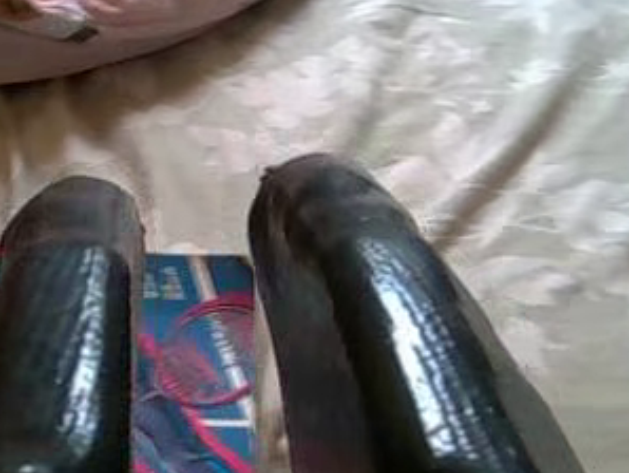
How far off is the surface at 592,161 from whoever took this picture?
About 46.1 cm.
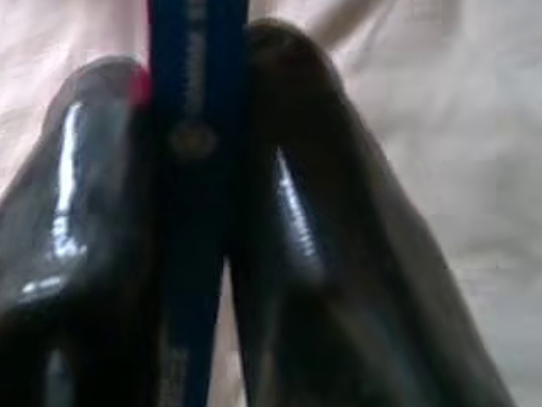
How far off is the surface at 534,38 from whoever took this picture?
About 36.5 cm.
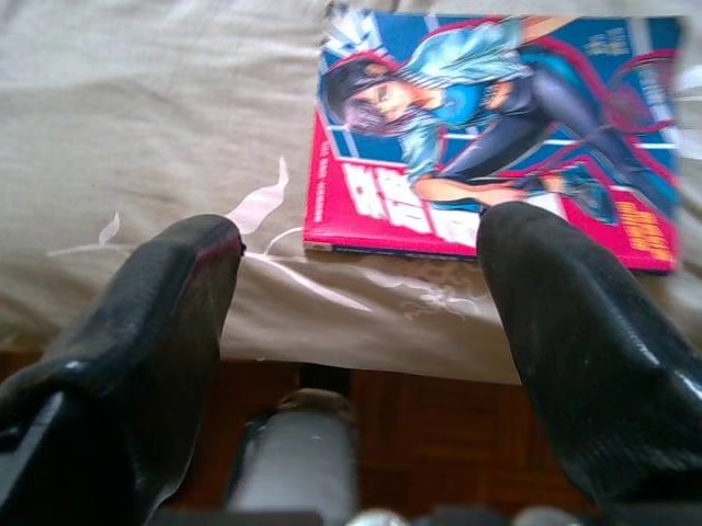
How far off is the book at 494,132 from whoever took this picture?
About 24.7 cm.
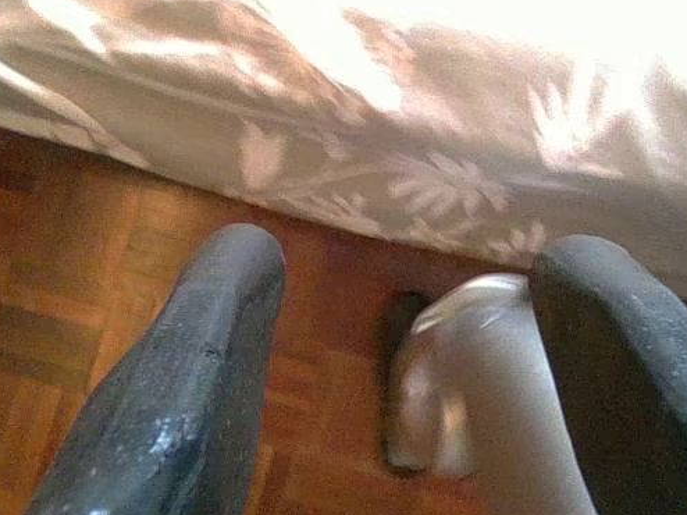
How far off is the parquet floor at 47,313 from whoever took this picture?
About 70.7 cm.
